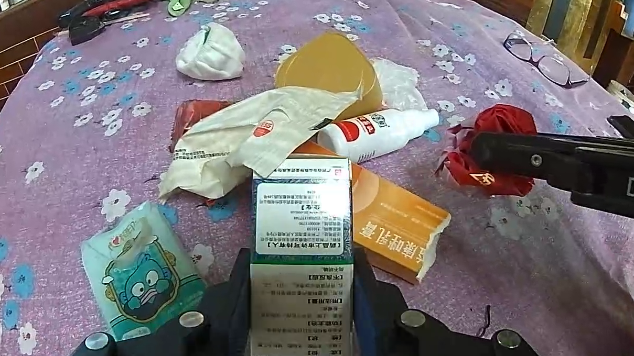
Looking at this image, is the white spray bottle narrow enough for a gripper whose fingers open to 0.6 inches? No.
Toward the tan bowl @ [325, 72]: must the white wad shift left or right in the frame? Right.
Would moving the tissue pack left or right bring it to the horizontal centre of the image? Right.
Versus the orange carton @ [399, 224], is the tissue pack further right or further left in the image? Left.
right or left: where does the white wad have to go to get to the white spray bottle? Right.
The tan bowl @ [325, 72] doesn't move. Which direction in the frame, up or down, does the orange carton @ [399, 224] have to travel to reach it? Up.
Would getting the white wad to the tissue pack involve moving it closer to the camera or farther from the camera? Closer.
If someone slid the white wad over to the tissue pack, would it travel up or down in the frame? Down.
